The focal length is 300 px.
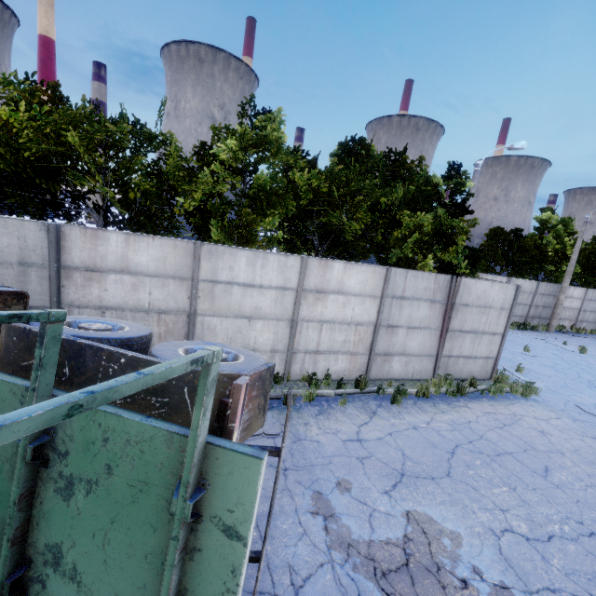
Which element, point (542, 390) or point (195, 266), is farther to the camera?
point (542, 390)

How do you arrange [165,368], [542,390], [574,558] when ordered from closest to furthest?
[165,368], [574,558], [542,390]

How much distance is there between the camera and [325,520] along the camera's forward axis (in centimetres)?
463

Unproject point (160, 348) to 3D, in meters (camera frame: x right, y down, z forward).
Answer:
(-1.46, 0.54, 3.16)

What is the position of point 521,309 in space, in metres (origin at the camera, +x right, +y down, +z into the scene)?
(17.33, 0.90, 23.16)

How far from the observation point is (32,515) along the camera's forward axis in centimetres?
250

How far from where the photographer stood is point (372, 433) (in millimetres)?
7000

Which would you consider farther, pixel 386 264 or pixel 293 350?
pixel 386 264

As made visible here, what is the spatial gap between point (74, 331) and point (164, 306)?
4342 millimetres

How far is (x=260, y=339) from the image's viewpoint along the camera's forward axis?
8.34 meters

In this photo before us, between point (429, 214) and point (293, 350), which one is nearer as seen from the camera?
point (293, 350)

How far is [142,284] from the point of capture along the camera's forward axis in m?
7.16

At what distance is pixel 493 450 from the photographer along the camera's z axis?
23.2 feet

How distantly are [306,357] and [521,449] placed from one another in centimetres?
579

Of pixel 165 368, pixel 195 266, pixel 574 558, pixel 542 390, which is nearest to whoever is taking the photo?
pixel 165 368

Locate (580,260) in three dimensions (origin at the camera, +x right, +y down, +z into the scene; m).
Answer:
(25.74, -3.43, 27.14)

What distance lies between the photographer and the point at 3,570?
2.38m

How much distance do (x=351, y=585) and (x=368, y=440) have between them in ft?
10.1

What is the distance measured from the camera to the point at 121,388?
49.6 inches

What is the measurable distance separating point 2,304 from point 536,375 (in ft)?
55.5

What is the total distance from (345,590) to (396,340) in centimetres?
706

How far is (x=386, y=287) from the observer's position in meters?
9.11

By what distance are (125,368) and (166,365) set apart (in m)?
1.38
